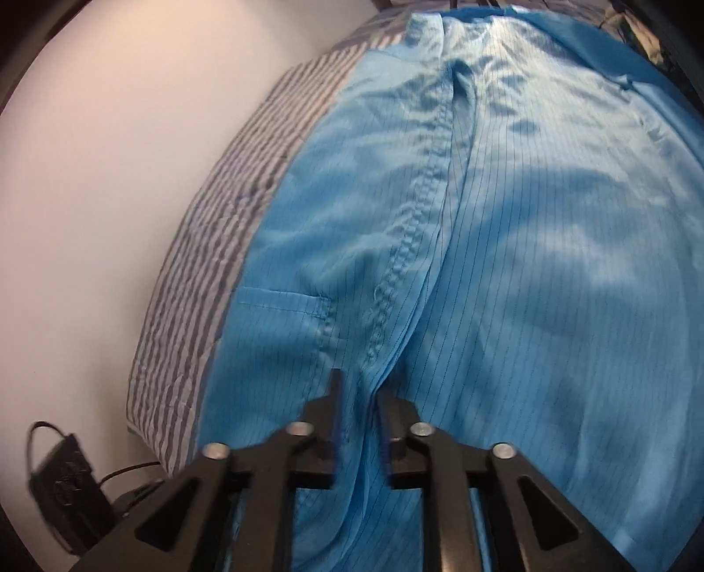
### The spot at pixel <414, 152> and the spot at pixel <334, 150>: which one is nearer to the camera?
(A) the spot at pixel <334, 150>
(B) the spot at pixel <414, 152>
(B)

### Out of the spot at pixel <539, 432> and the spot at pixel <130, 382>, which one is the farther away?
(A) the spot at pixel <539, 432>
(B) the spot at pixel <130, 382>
(B)

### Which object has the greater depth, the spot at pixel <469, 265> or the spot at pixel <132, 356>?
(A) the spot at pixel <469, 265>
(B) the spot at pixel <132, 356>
(B)

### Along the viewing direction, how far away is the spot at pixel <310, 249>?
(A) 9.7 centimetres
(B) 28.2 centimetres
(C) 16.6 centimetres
(C)

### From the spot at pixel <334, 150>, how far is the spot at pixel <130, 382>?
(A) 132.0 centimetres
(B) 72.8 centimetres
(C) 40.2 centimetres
(C)

